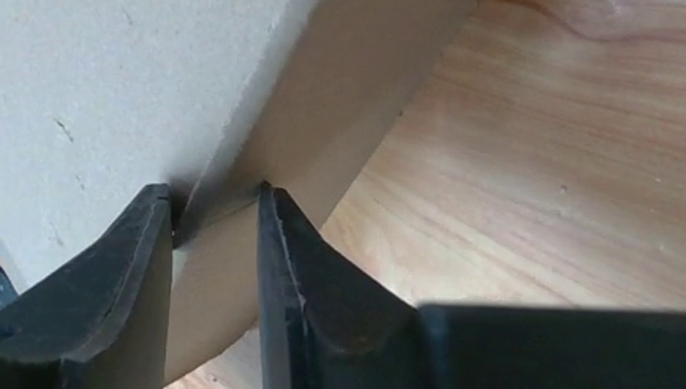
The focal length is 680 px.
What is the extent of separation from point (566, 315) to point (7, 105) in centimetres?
18.5

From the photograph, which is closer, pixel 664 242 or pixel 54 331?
pixel 54 331

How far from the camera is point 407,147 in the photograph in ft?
0.57

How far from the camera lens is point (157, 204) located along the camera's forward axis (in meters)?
0.12

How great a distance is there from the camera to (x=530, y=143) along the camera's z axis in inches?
5.98

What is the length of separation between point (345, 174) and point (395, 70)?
0.138 feet

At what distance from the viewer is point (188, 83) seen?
0.396ft

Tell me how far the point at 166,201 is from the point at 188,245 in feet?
0.06

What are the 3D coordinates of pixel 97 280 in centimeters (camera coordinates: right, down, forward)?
(-3.3, 1.2, 8.7)

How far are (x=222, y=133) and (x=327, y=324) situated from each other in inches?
2.19

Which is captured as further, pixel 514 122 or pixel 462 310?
pixel 514 122

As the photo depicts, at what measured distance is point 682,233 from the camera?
0.455 feet

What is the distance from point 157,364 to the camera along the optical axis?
10.4cm

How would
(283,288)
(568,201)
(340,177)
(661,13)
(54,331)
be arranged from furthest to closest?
(340,177) → (568,201) → (661,13) → (283,288) → (54,331)

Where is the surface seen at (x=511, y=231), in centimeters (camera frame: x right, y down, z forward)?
(3.6, 0.8, 16.3)

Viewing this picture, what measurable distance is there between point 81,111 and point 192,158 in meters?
0.04

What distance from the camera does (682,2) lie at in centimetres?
12.4

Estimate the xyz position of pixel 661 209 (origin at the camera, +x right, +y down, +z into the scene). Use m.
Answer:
(0.058, 0.002, 0.139)

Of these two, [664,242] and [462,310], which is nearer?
[462,310]

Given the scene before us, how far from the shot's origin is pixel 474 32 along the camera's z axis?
0.15 m

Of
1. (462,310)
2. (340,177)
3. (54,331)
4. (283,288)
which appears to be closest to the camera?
(462,310)

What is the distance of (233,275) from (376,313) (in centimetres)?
10.4

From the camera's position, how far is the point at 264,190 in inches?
5.32
